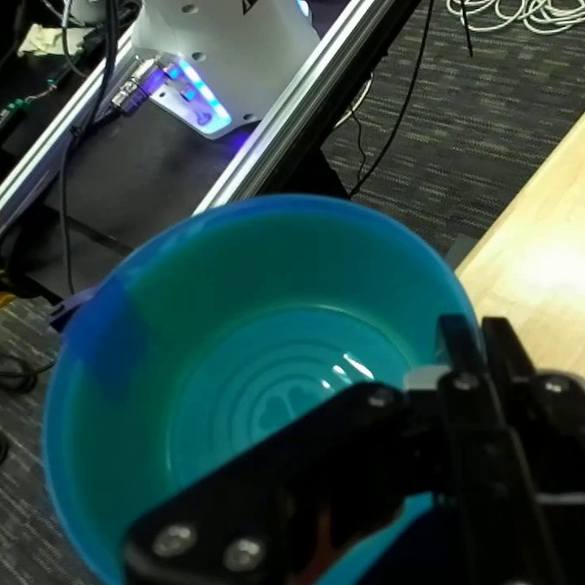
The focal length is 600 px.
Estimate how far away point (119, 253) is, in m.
0.575
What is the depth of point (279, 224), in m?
0.197
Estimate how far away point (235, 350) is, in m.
0.210
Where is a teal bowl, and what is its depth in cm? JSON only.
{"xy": [278, 303], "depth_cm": 21.2}
